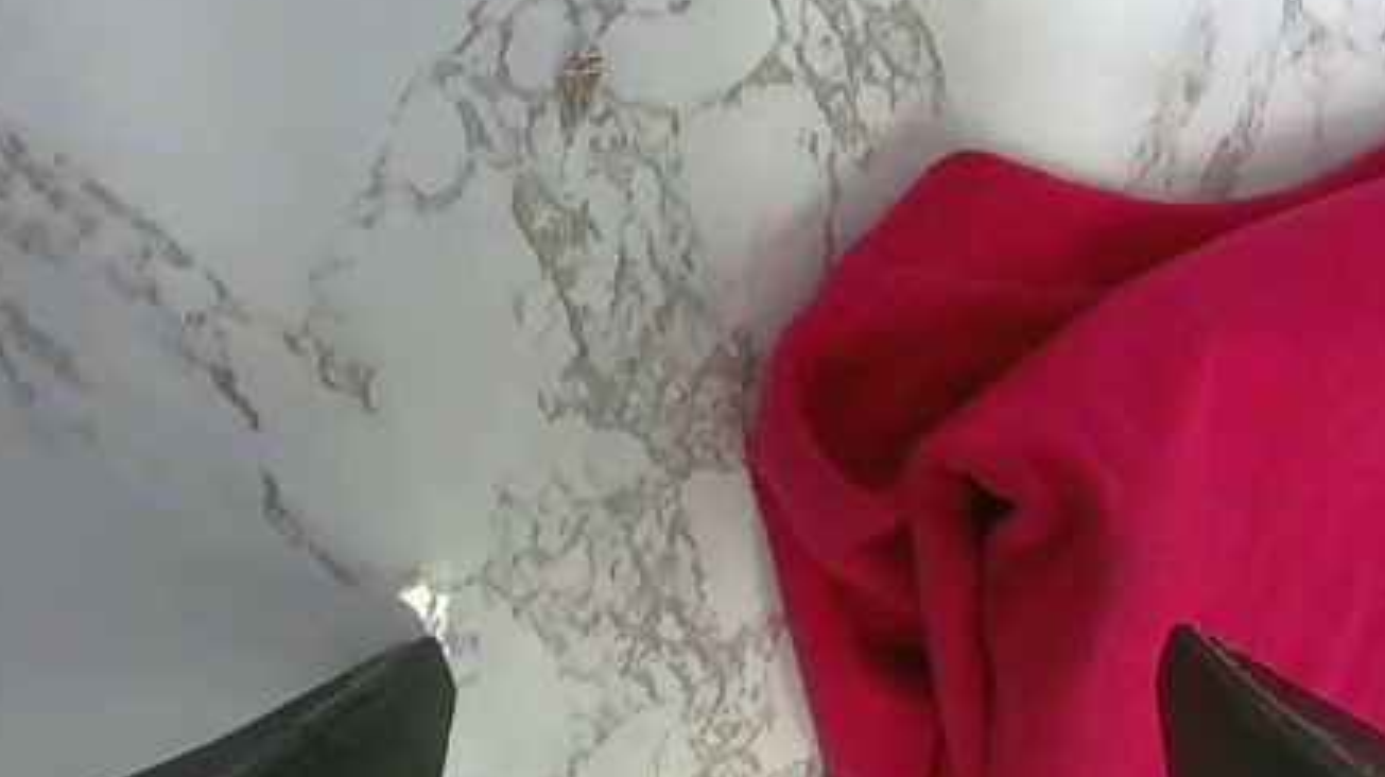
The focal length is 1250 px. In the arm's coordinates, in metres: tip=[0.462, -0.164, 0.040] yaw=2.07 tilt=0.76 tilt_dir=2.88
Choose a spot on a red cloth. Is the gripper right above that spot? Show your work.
Red cloth: at (1313, 421)
Spot straight below the gripper: (692, 594)
Gap right in the image ≈ 0.088 m
Gap up in the image ≈ 0.017 m
Image right, in the arm's axes = (cos(yaw), sin(yaw)) = (cos(2.07), sin(2.07)) = (-0.479, 0.878)
Image up, in the arm's axes = (-sin(yaw), cos(yaw)) = (-0.878, -0.479)
Move = gap right * image right + gap up * image up = 0.088 * (-0.479, 0.878) + 0.017 * (-0.878, -0.479) = (-0.057, 0.069) m
Goal = tip + move = (0.462, -0.164) + (-0.057, 0.069) = (0.405, -0.095) m
Distance to move = sqrt((-0.057)^2 + 0.069^2) = 0.089 m
Lined up (within 0.02 m)? 0.089 >= 0.02, so no
